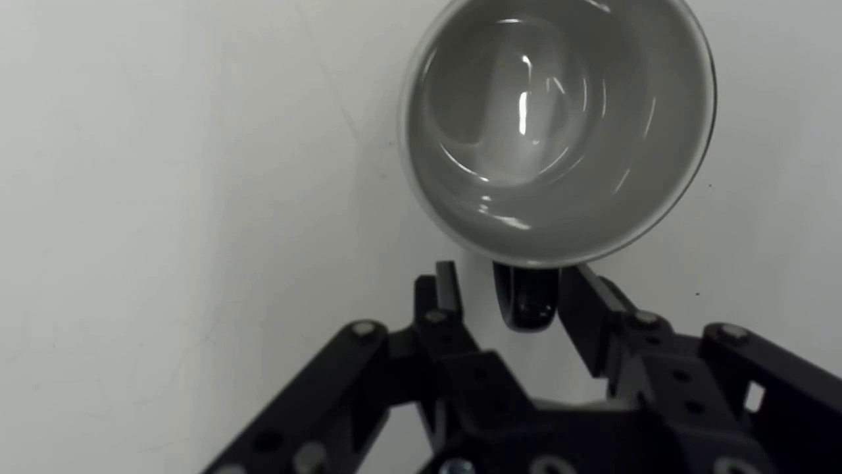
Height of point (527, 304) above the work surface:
3.1 inches
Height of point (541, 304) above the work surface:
3.1 inches
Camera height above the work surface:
9.2 inches
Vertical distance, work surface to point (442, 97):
0.6 inches
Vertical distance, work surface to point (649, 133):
2.5 inches
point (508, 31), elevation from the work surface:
0.6 inches
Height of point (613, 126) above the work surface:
1.6 inches
